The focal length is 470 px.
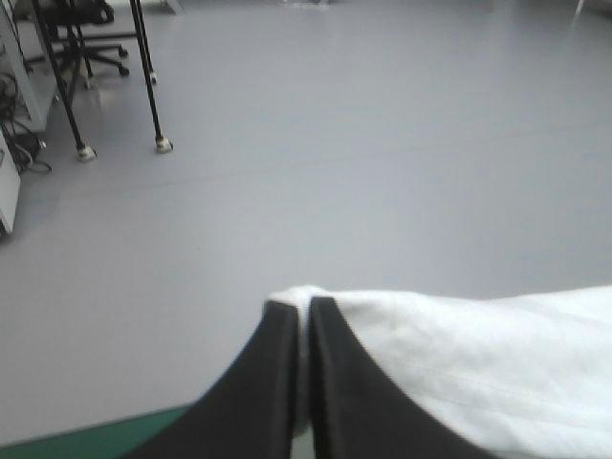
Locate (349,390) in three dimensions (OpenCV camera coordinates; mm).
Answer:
(8, 29, 76)

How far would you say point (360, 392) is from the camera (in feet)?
0.246

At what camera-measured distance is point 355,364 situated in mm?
84

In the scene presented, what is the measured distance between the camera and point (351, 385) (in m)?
0.077

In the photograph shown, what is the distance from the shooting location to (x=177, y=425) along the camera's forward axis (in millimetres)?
66

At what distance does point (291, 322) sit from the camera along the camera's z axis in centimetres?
10.0

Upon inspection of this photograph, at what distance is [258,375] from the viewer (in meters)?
0.080

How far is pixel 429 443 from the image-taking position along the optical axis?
0.200 ft

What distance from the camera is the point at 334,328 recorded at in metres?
0.097

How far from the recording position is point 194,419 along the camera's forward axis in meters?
0.068

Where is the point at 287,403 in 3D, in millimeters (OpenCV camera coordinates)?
(-2, 32, 77)

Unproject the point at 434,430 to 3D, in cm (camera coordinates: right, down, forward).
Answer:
(1.8, 3.0, 6.5)
